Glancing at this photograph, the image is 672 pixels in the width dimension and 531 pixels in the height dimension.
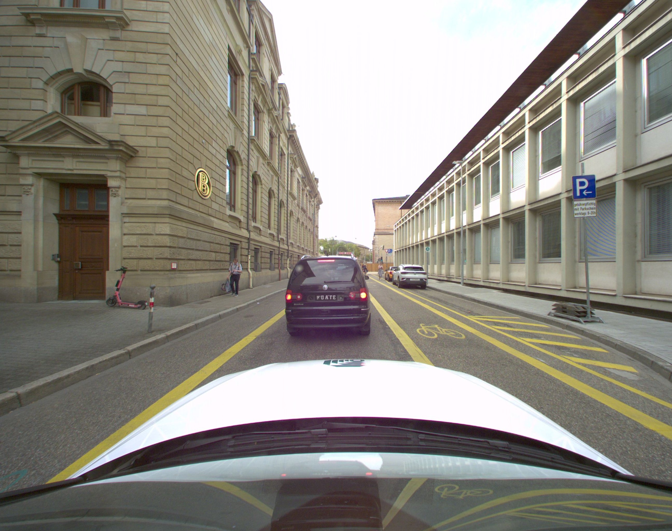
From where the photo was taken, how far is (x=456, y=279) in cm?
1912

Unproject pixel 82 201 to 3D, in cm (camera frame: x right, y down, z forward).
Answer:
(-881, -212, 860)

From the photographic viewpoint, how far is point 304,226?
121 feet

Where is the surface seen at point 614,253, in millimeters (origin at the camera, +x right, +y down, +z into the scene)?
(8602, -332, 7912)

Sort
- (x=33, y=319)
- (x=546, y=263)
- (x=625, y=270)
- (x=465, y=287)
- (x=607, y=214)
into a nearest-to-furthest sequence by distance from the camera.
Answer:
1. (x=33, y=319)
2. (x=625, y=270)
3. (x=607, y=214)
4. (x=546, y=263)
5. (x=465, y=287)

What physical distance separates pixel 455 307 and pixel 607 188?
20.5 feet

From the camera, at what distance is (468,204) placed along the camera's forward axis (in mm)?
17382

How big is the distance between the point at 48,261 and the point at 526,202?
61.6 ft

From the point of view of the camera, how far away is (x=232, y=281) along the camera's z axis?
11470mm

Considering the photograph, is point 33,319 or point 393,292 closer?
point 33,319

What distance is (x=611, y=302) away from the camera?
8047mm

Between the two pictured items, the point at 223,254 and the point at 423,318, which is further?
the point at 223,254

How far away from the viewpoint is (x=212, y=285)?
35.7ft

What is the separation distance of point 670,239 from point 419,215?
22868 millimetres

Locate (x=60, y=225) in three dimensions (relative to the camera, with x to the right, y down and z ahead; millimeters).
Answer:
(-9501, -1271, 8509)

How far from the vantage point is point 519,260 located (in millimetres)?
12640

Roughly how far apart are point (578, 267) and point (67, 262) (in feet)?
59.9

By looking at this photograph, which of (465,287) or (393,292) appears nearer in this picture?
(393,292)

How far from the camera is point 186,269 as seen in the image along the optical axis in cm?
916

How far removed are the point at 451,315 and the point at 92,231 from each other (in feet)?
40.3

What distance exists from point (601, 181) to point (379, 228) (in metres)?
56.7

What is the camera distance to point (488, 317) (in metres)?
7.60

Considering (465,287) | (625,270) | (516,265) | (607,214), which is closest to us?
(625,270)
